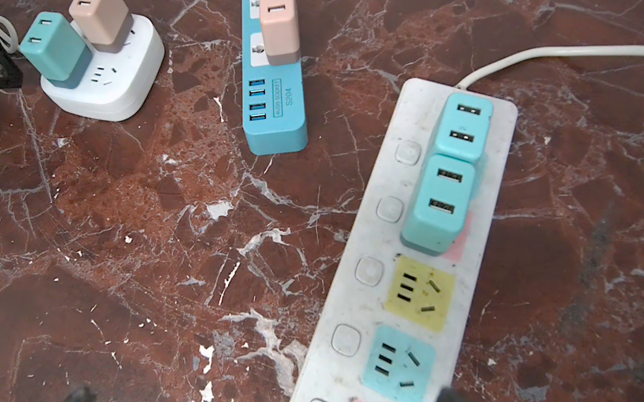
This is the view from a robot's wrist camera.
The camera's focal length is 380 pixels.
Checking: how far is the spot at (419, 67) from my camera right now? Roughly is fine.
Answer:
34cm.
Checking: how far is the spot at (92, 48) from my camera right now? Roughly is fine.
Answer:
32cm.
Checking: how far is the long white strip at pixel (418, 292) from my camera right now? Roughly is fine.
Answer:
25cm.
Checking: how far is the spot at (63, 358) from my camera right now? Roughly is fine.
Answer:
26cm.
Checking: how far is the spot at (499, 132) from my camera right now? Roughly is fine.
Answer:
29cm.
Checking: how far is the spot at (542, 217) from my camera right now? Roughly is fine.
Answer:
30cm.
